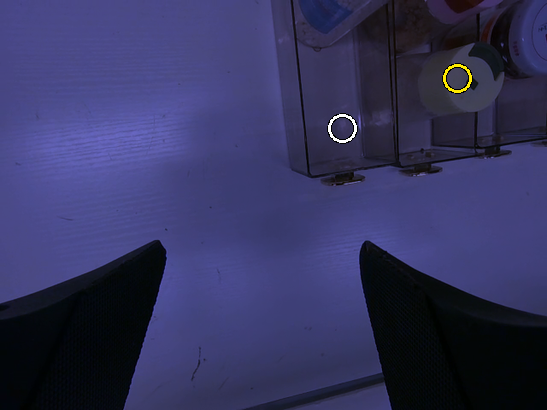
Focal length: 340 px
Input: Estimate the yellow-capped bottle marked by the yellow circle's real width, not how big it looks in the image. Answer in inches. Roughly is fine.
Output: 2 inches
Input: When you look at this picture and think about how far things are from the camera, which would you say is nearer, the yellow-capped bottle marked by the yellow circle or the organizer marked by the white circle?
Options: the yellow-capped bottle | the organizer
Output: the yellow-capped bottle
